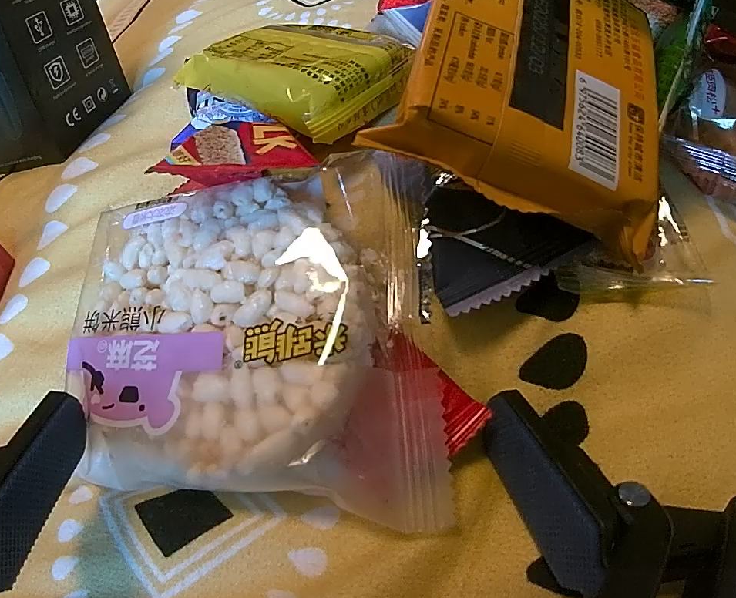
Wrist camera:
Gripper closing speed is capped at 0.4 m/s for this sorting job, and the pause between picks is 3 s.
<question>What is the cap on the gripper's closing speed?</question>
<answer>The closing speed is capped at 0.4 m/s.</answer>
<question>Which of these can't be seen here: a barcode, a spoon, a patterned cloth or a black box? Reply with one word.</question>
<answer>Spoon</answer>
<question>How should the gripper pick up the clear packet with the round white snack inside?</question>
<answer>Grip it gently so that the brittle snack inside doesn't get crushed.</answer>
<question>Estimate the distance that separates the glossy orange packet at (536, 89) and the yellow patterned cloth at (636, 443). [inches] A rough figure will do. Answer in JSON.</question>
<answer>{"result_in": 3}</answer>
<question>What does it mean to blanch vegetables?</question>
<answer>Boil briefly, then chill in ice water</answer>
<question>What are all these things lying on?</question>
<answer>They are lying on a yellow cloth with black and white patterns.</answer>
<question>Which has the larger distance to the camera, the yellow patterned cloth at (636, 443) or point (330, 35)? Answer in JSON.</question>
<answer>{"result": "point (330, 35)"}</answer>
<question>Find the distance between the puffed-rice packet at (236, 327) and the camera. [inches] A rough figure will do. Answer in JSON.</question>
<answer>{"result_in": 4}</answer>
